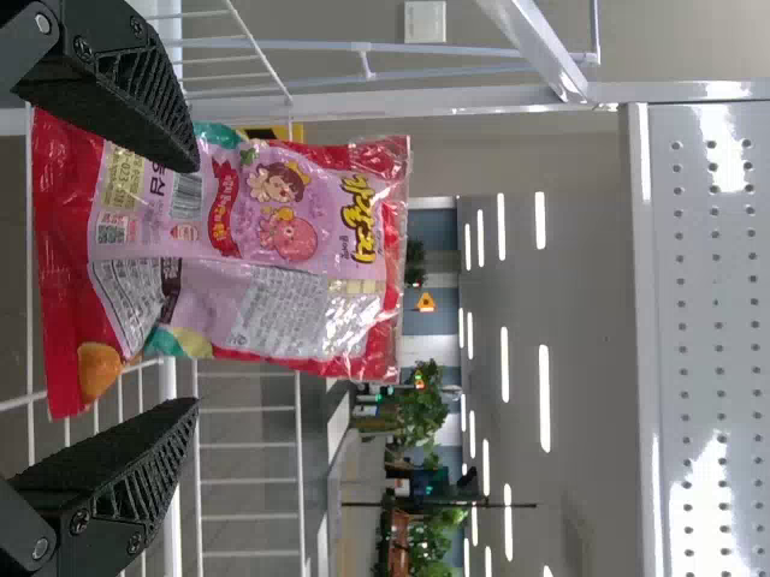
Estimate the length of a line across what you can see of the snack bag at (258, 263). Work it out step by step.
Physical size ≈ 20.9 cm
Endpoints: (39, 263), (403, 263)
Size in the image = 403 − 39 = 364 px
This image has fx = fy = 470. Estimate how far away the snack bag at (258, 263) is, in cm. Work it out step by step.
Distance from the camera = focal length × physical size / size in the image = 470 × 20.9 / 364 = 27.0 cm
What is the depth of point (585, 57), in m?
1.11
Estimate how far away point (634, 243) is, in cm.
33.3
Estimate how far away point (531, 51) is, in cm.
26.0
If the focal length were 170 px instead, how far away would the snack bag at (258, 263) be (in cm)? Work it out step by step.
Distance from the camera = focal length × physical size / size in the image = 170 × 20.9 / 364 = 9.8 cm
